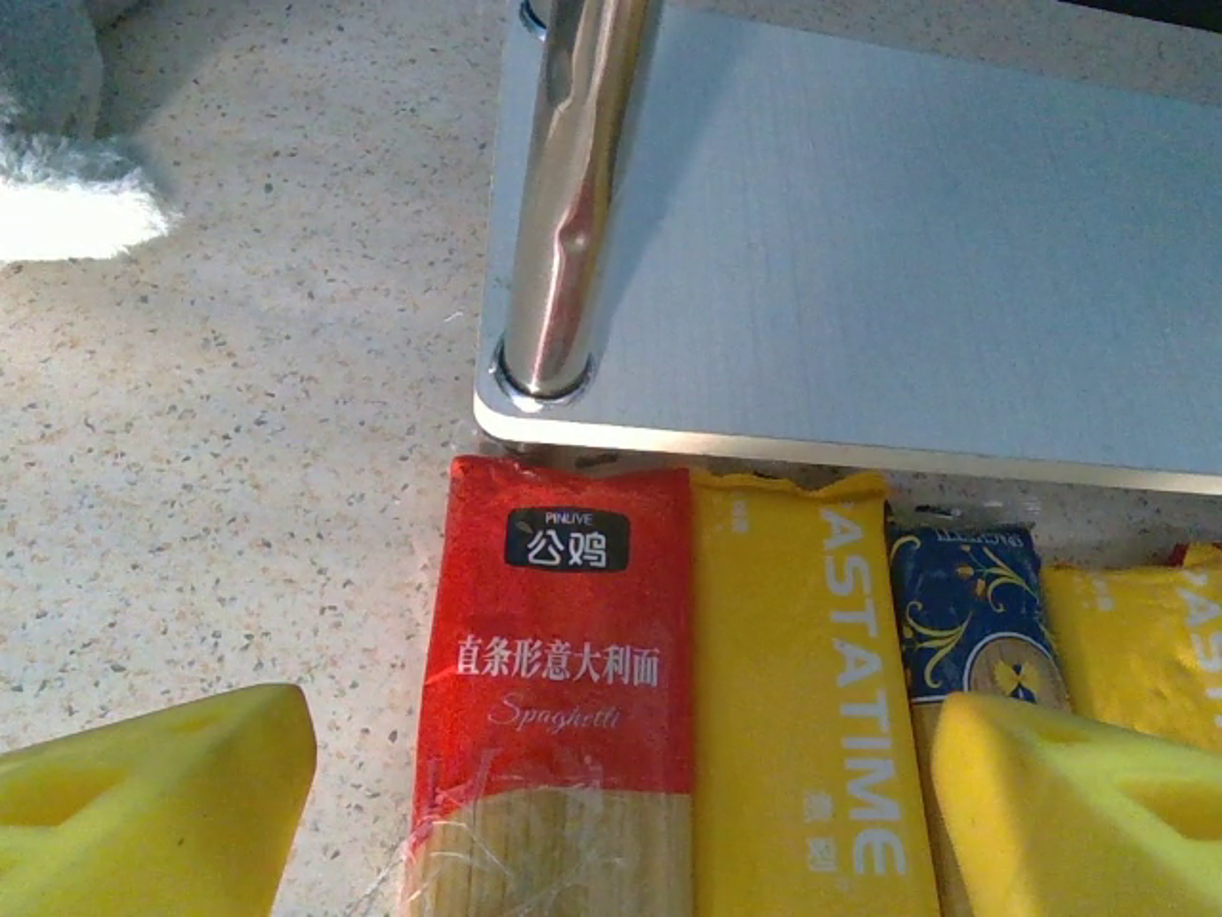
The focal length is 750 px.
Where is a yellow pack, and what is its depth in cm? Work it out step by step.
Position in the image: (808, 784)
Edges: (695, 695), (905, 694)
Span in the image = sqrt((905 - 695)**2 + (695 - 694)**2) = 210 px
Physical span ~ 6.9 cm
Depth = focal length * physical span / span in the image = 750 * 6.9 / 210 = 24.6 cm
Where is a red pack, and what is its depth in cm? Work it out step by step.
Position in the image: (554, 749)
Edges: (424, 685), (689, 689)
Span in the image = sqrt((689 - 424)**2 + (689 - 685)**2) = 265 px
Physical span ~ 8.1 cm
Depth = focal length * physical span / span in the image = 750 * 8.1 / 265 = 22.9 cm
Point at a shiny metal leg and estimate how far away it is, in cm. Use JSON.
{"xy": [596, 42], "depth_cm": 13.1}
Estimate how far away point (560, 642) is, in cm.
22.7
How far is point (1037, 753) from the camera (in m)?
0.07
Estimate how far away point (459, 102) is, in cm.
35.1
